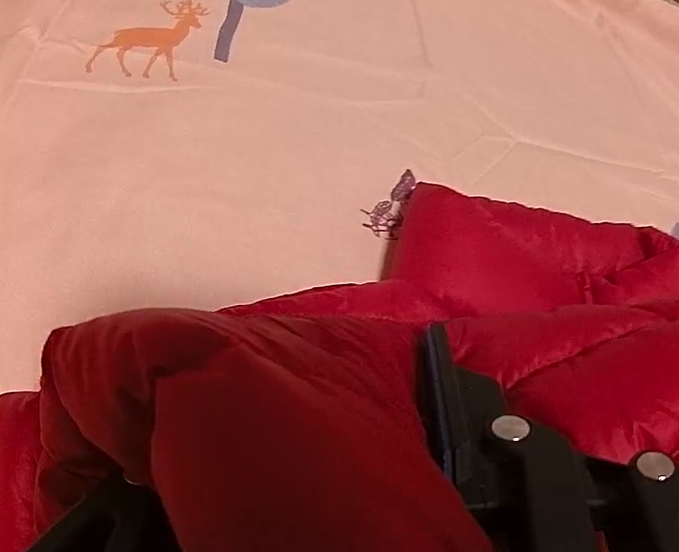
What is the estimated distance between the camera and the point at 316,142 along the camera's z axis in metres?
0.241

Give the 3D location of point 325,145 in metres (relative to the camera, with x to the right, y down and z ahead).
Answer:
(-0.008, -0.068, 0.242)

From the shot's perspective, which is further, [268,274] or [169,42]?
[169,42]

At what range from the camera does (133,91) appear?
220mm

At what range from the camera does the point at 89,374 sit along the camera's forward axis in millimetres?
93

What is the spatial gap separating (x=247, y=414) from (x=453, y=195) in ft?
0.527

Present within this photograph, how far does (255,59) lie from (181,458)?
0.238m

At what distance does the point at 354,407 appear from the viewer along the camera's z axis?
0.082 m

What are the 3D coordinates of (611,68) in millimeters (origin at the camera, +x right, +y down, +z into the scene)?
(267, -202, 382)

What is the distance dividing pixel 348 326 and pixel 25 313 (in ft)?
0.466

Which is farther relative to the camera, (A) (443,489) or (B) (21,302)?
(B) (21,302)

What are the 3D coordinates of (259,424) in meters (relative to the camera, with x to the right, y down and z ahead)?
(-0.013, 0.024, 0.073)

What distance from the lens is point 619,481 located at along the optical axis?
0.070 metres

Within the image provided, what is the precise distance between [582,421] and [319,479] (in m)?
0.064

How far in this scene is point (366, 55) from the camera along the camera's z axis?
0.281 meters

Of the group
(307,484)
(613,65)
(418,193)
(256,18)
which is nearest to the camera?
(307,484)

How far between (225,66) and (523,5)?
1.025ft

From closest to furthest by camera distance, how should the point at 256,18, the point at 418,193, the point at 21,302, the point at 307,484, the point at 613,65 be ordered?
the point at 307,484 → the point at 21,302 → the point at 418,193 → the point at 256,18 → the point at 613,65

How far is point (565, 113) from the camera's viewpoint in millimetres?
321

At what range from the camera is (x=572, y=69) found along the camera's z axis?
13.94 inches

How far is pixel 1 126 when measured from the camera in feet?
0.620

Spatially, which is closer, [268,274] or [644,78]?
[268,274]

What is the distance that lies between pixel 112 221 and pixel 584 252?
233 mm
